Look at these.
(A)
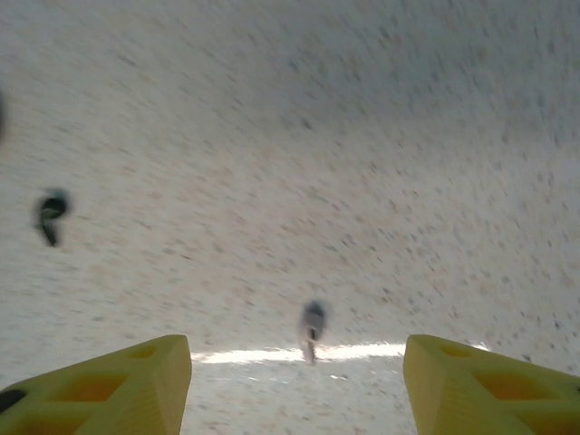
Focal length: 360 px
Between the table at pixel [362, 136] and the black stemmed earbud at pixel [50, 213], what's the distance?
Estimated: 0.193 m.
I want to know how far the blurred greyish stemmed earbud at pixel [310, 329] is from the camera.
It's roughly 0.203 m from the lens.
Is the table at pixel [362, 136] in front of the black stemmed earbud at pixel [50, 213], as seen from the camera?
Yes
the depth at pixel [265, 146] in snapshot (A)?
About 0.195 m.
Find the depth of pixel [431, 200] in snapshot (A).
Close to 0.183 m.
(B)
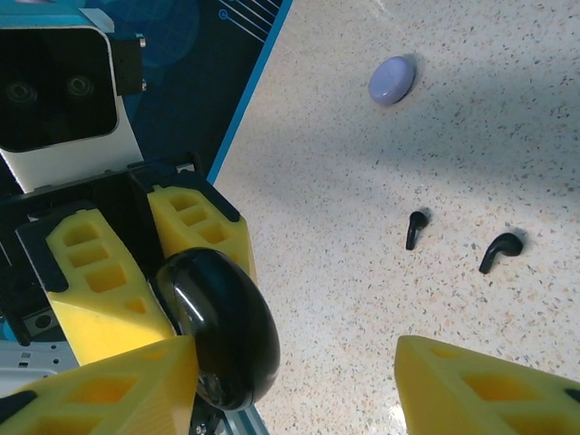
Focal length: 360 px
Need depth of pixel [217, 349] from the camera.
0.089 m or so.
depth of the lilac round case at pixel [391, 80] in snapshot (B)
Close to 0.347 m.
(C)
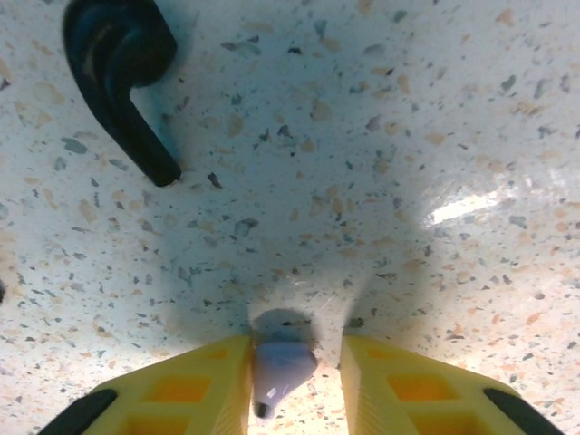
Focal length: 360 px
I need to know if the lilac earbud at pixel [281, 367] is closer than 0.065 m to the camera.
No
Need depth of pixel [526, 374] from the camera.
That's 0.090 m.
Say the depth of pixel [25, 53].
Pixel [25, 53] sits about 0.065 m away.
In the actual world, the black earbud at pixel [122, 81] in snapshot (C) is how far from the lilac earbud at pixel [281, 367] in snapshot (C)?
They're about 0.070 m apart.
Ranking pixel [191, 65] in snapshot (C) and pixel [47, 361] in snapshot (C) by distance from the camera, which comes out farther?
My answer is pixel [47, 361] in snapshot (C).
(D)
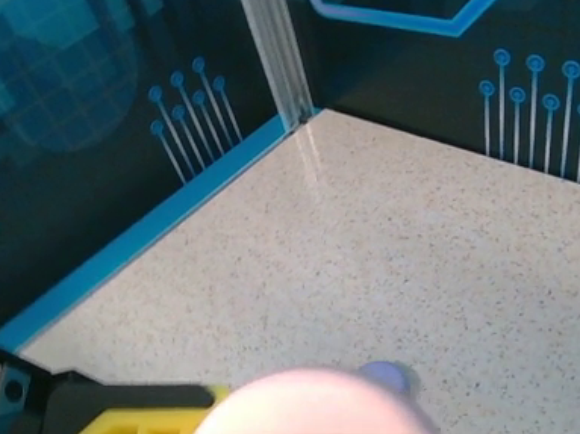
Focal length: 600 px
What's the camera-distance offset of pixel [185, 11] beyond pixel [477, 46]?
0.127 m, approximately.
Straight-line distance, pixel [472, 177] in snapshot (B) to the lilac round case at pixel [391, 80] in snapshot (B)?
Roughly 0.135 m.
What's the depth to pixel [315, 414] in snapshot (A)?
Roughly 0.210 m from the viewpoint.
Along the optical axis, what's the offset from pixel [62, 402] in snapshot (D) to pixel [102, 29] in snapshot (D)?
That's about 0.572 m.
